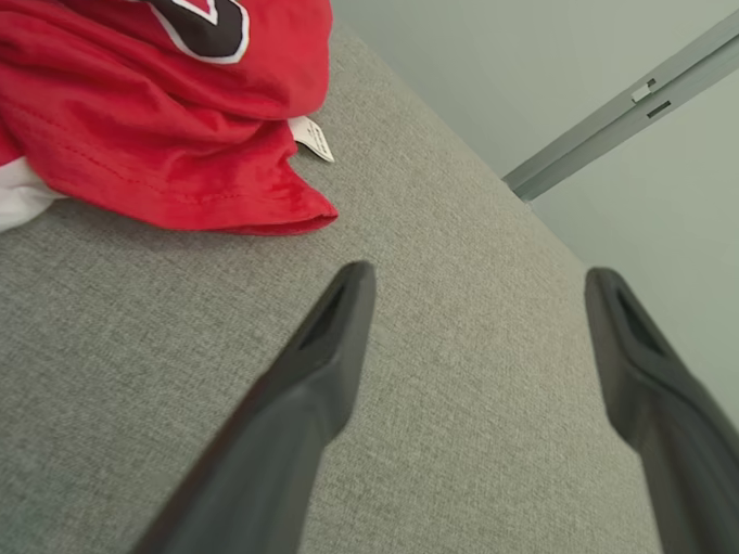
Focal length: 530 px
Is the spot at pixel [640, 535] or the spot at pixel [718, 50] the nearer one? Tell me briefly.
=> The spot at pixel [640, 535], I think.
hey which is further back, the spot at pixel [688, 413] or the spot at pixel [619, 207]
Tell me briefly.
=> The spot at pixel [619, 207].
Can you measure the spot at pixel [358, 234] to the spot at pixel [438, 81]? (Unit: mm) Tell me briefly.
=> Just about 493 mm.
